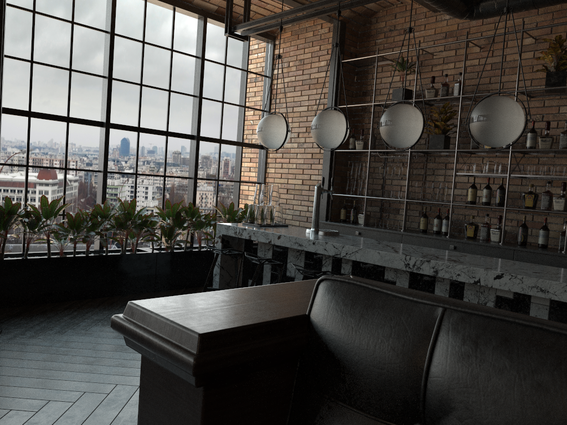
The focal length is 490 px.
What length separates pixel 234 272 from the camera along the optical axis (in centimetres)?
502

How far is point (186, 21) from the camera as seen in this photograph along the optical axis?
6265 millimetres

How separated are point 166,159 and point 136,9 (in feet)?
5.86

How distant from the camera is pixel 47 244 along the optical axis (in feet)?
16.1

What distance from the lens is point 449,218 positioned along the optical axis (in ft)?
17.2

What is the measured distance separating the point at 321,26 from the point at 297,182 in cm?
211

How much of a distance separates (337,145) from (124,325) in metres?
3.82

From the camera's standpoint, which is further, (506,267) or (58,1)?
(58,1)

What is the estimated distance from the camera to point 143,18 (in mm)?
5858

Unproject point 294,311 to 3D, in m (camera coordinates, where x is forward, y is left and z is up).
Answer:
(0.64, -0.01, -0.13)

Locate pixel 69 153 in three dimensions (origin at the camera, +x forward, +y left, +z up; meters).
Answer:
(5.40, 2.35, 0.65)

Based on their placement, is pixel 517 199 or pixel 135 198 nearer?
pixel 517 199

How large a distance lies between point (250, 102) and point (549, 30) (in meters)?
3.83

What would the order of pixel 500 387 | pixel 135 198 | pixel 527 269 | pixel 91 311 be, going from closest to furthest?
1. pixel 500 387
2. pixel 527 269
3. pixel 91 311
4. pixel 135 198

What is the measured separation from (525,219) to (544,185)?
0.42 m

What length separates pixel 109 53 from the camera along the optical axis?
5.53 m

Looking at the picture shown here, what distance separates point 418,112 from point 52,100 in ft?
12.5

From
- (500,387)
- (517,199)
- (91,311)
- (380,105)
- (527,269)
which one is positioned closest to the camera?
(500,387)

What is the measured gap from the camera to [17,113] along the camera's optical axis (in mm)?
4995

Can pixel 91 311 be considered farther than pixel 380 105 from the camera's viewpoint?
No

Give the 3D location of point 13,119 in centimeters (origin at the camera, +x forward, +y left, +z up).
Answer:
(499, 275, 95)

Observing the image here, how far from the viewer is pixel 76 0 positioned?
531 cm

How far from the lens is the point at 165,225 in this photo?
19.0 feet
